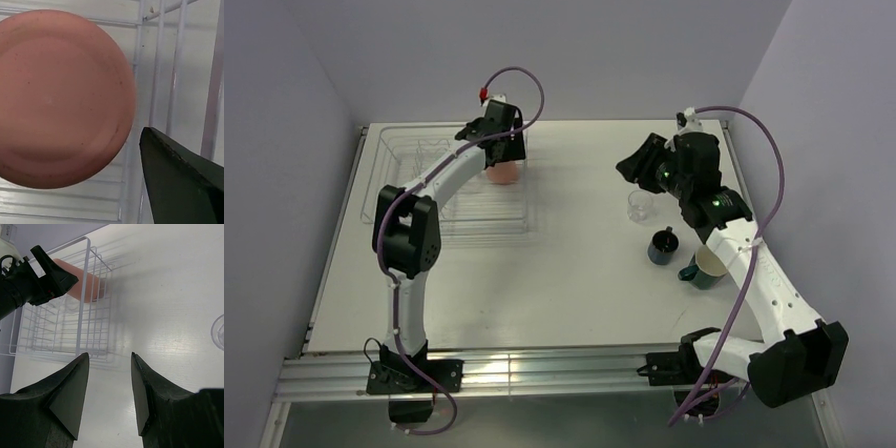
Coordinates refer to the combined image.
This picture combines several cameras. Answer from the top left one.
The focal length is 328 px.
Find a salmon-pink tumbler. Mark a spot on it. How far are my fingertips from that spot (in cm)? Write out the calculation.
Where the fingertips would meet: at (55, 133), depth ≈ 14.9 cm
Salmon-pink tumbler: at (46, 96), depth ≈ 10.5 cm
Ahead = object depth - fingertip depth = 10.5 - 14.9 = -4.4 cm
Right of the fingertips ≈ -0.1 cm
Down from the fingertips ≈ -1.7 cm
Straight-line distance = √(ahead² + right² + down²) = √((-4.4)² + (-0.1)² + (-1.7)²) = 4.7 cm
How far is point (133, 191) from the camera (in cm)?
26.3
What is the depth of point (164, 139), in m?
0.125
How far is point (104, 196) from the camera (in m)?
0.263
